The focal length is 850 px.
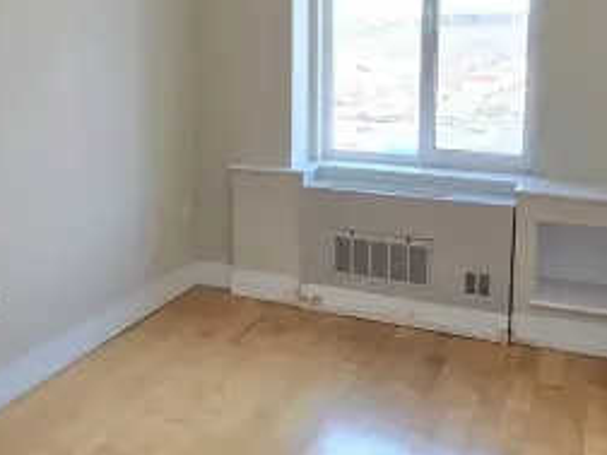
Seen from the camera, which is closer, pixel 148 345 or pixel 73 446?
pixel 73 446

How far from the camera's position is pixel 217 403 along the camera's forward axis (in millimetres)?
3287

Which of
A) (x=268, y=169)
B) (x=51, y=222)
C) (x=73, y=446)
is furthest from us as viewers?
(x=268, y=169)

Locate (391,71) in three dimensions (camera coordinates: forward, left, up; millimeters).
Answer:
(4402, -444, 814)

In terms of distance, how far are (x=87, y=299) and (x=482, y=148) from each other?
2059 millimetres

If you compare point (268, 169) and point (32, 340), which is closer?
point (32, 340)

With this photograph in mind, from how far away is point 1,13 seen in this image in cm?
310

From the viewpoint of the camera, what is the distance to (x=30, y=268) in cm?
338

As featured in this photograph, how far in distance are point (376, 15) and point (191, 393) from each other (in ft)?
7.21

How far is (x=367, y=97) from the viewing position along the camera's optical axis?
14.8 feet

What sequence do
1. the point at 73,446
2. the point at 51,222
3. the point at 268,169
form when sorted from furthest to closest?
the point at 268,169 → the point at 51,222 → the point at 73,446

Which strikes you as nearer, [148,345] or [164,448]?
[164,448]

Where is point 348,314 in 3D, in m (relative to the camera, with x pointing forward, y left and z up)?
(4.33, -0.22, -0.44)

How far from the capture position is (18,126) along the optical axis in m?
3.25

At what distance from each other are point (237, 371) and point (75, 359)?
72 cm

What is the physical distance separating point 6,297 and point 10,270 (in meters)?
0.10

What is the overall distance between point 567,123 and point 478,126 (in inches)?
17.7

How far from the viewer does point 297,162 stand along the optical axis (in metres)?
4.41

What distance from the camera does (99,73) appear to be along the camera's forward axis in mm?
3727

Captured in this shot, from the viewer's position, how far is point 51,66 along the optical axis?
3.41m

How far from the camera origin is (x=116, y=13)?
150 inches

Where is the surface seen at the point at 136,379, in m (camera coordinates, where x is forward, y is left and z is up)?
(3.49, 0.70, -0.63)

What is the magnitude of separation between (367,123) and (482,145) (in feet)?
2.07
